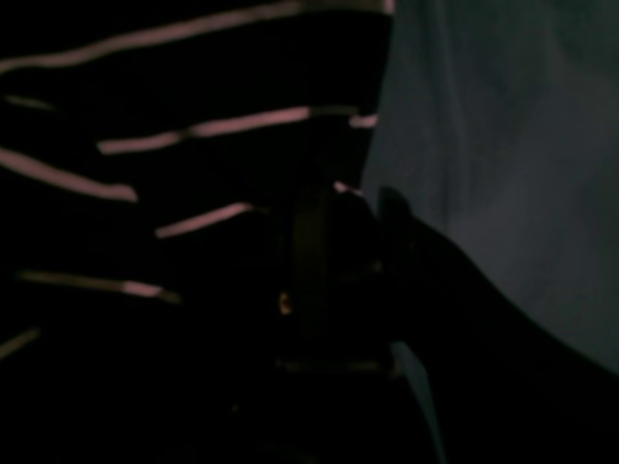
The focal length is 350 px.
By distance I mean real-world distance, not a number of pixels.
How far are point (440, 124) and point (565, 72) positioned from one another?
0.159 feet

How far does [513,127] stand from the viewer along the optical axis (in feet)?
0.380

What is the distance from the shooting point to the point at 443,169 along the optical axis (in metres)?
0.118

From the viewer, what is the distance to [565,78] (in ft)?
0.370

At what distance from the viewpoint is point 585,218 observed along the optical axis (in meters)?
0.126

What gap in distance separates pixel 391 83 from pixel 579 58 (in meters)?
0.069

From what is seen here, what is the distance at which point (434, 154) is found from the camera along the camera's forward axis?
0.117 metres

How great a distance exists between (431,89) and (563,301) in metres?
0.101

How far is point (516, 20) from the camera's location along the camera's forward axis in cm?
10.7

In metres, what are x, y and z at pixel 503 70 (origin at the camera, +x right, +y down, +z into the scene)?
(0.065, -0.054, 0.111)

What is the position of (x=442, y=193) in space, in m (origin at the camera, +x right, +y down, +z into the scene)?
(0.047, -0.014, 0.120)

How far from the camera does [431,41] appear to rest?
0.354 ft

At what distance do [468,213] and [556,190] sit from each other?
0.118ft

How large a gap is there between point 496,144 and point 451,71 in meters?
0.030

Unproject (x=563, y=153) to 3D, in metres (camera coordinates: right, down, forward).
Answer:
(0.093, -0.029, 0.119)

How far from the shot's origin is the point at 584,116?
0.382 ft

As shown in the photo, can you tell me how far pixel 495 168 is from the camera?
0.390 ft

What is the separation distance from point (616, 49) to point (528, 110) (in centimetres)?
3.9
